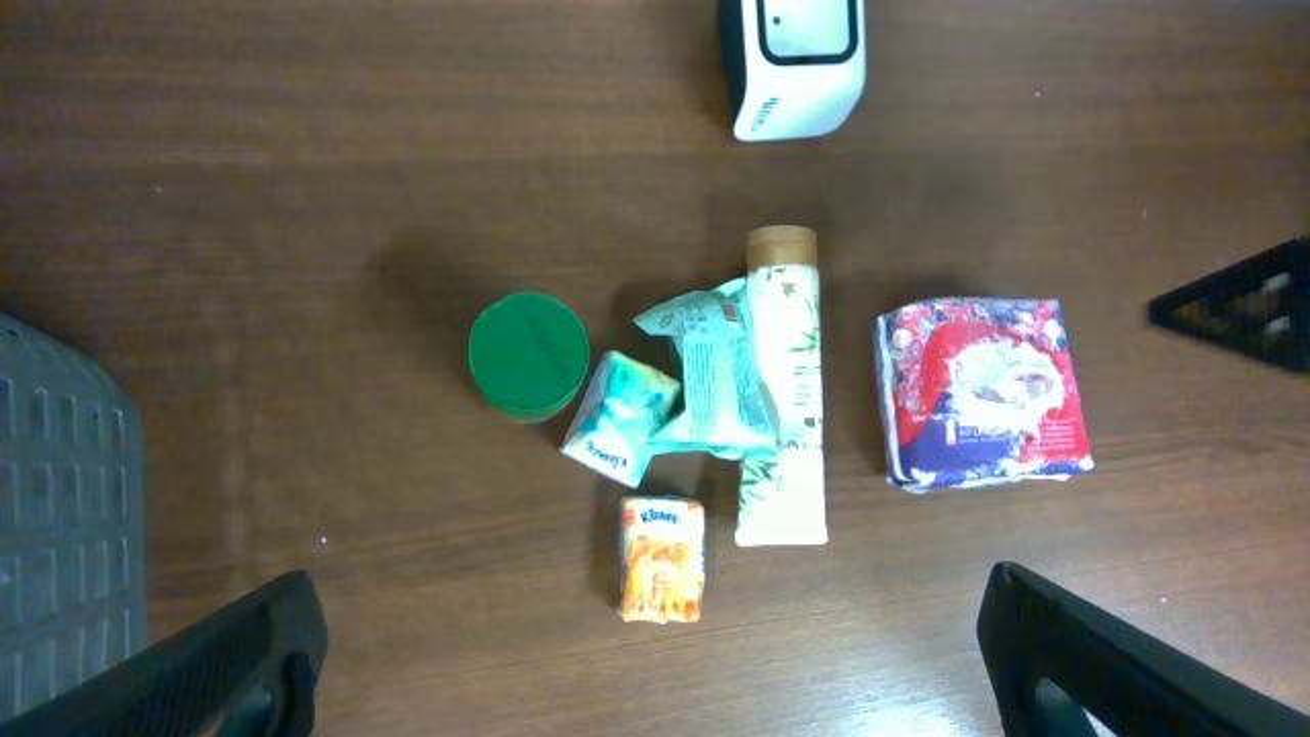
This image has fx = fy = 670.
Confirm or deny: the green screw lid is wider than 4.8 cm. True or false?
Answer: True.
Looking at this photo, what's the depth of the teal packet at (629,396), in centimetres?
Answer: Approx. 41.9 cm.
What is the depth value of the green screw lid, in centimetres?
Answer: Approx. 36.2 cm.
